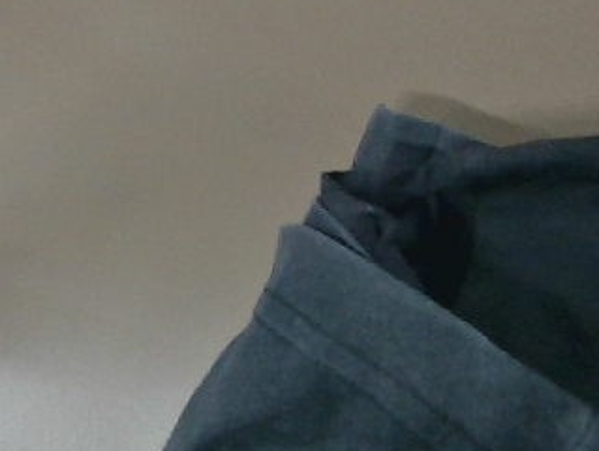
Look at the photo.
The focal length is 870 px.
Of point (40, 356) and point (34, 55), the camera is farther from point (34, 55).
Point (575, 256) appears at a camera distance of 19.5 centimeters.
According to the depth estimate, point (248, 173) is 28.8 centimeters from the camera.
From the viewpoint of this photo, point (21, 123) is 39.0 centimeters away.
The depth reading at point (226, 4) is 32.5 centimeters.
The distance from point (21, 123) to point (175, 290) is 14.6 centimeters.
